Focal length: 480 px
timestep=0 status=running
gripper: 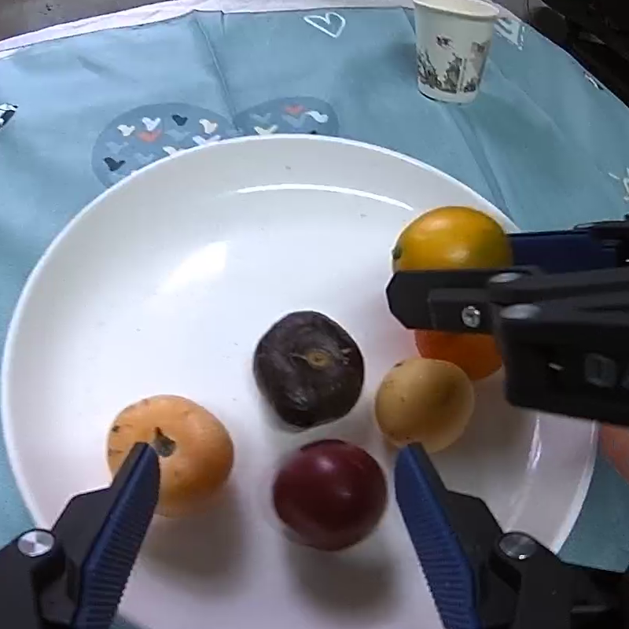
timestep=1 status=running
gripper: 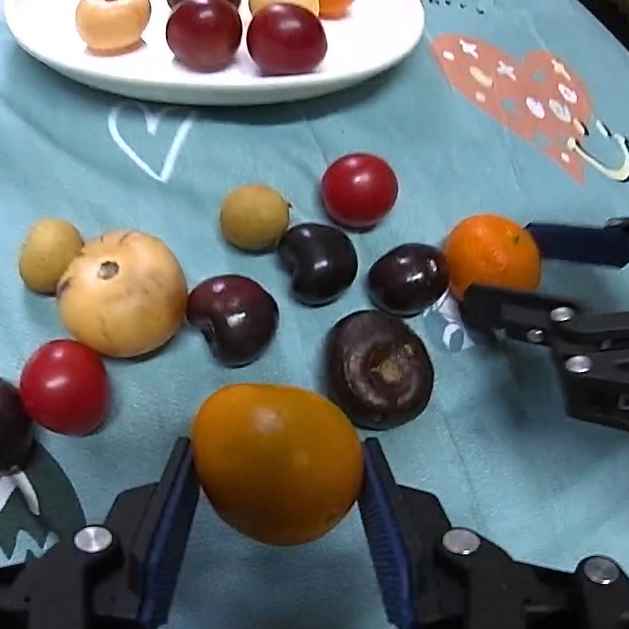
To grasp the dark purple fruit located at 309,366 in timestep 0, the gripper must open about 4.1 centimeters.
